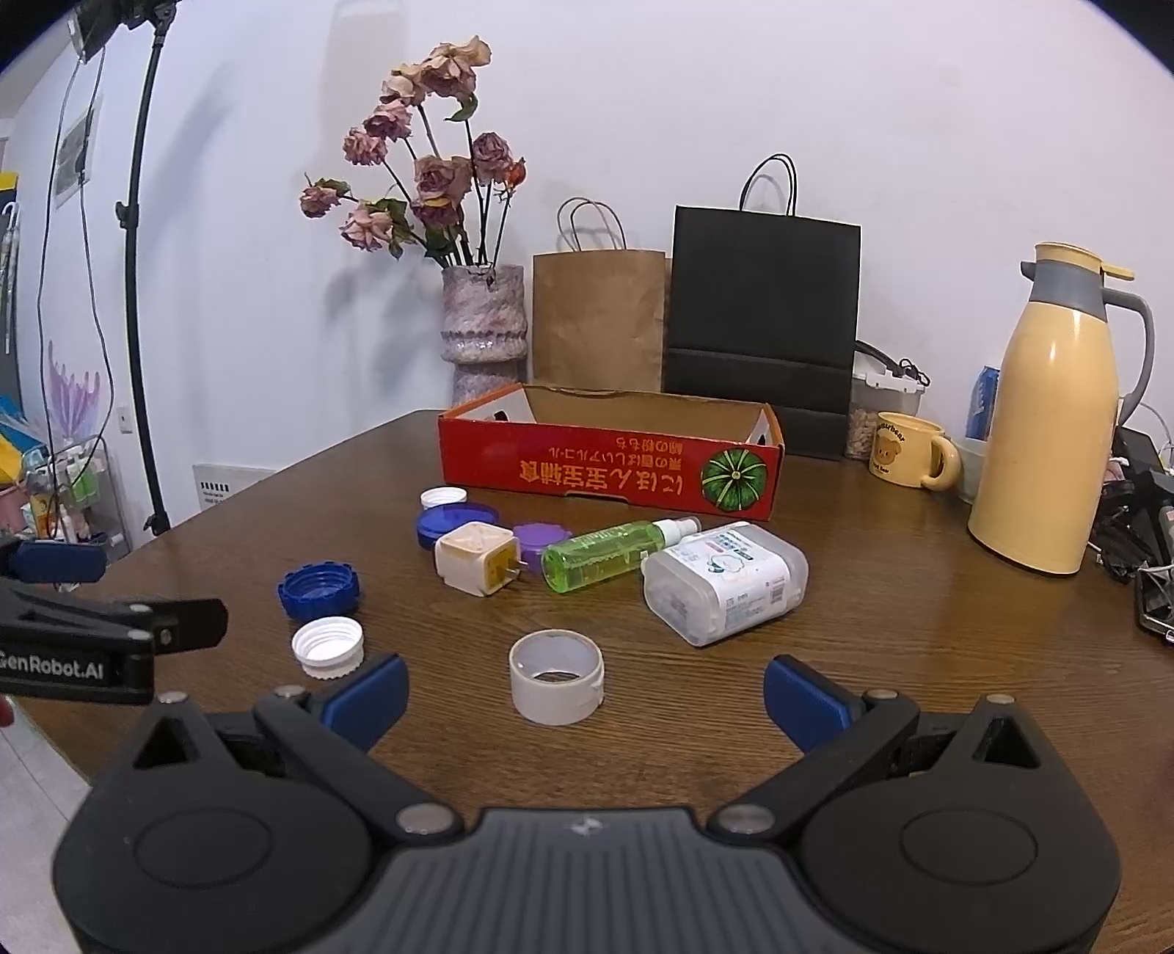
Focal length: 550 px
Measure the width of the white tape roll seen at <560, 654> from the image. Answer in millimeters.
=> 43 mm
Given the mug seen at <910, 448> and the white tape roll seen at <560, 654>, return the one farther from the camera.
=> the mug
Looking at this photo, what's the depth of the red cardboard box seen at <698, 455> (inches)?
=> 18.5 in
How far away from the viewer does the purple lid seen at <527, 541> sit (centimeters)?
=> 38.4 cm
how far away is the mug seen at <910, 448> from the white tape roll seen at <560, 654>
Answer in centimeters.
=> 54.1 cm
